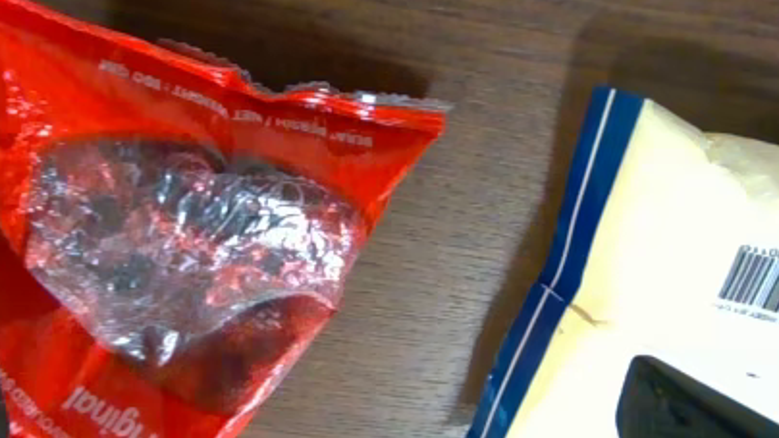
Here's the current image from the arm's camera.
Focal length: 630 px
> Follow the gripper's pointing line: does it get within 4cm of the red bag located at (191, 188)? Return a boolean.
True
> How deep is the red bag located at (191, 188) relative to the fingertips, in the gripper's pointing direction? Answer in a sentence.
Along the gripper's pointing direction, the red bag located at (191, 188) lies ahead of the fingertips by 51mm.
